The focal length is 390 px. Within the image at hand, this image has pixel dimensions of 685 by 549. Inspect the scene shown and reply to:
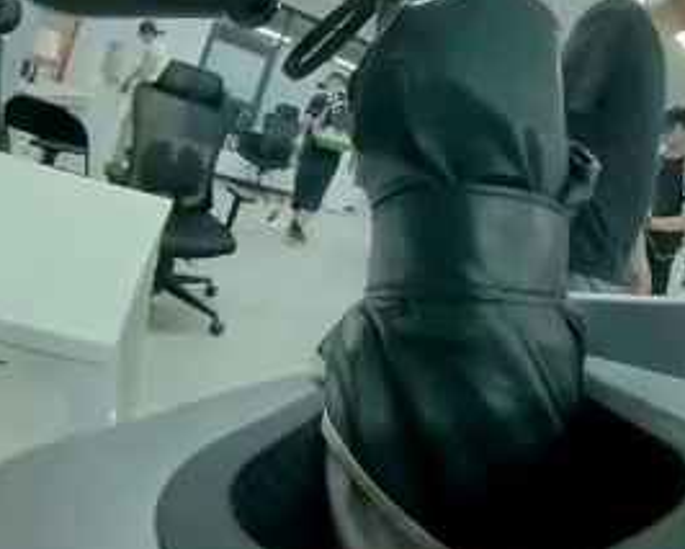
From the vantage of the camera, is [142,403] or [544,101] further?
[142,403]

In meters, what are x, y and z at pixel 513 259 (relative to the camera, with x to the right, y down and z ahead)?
(0.034, -0.002, 0.074)

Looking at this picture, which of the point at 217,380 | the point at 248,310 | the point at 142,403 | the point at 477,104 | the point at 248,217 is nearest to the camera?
the point at 477,104

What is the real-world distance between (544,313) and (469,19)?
7.0cm

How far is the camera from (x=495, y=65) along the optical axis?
0.240 ft

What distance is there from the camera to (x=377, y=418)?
0.278 feet

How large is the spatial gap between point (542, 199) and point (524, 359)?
3.4cm

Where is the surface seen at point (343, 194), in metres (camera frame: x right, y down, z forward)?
(-0.003, -0.964, 4.762)

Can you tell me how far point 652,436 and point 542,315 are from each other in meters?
0.033

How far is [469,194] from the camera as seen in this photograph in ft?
0.245

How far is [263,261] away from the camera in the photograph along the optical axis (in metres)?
2.891

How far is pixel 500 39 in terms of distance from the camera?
7.4 centimetres

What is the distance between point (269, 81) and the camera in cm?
496.0

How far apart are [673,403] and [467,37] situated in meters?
0.093

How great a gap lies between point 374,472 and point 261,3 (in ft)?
0.473

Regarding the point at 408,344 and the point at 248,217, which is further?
the point at 248,217

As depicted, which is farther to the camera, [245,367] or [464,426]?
[245,367]

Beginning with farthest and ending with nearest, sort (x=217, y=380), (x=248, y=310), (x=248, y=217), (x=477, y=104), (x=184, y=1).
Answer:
(x=248, y=217) > (x=248, y=310) > (x=217, y=380) > (x=184, y=1) > (x=477, y=104)

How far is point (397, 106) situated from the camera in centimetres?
8.1

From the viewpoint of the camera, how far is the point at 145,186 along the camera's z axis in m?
1.811

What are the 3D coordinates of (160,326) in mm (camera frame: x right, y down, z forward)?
(-802, 245, 1782)

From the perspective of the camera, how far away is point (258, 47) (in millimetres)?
4743
